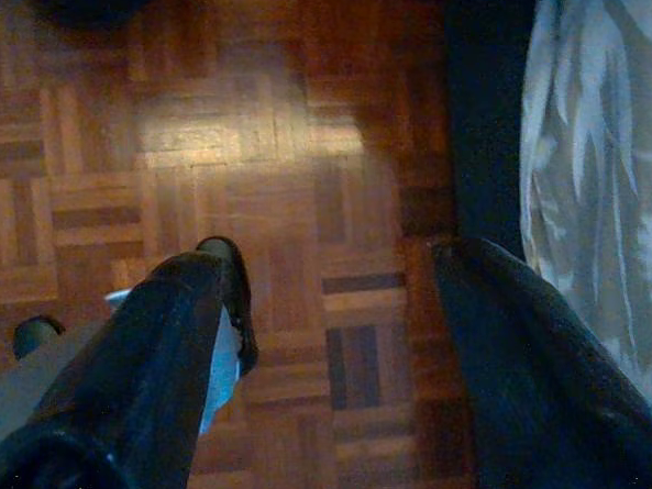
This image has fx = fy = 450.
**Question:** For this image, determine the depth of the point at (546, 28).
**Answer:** The depth is 38.9 cm.

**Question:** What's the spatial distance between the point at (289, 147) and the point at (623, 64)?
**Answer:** Around 42.3 cm, point to point.

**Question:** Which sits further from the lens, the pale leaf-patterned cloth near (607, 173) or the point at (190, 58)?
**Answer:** The point at (190, 58), by depth.

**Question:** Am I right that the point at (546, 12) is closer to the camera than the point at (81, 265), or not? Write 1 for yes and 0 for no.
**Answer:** 1

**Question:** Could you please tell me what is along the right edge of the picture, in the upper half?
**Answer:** It is a pale, draped cloth with a leaf-like pattern.

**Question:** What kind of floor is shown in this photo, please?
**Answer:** It is a brown wooden parquet floor laid in a pattern of small blocks.

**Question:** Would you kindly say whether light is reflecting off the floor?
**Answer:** Yes, there is a bright reflection on the floor in the upper part of the picture.

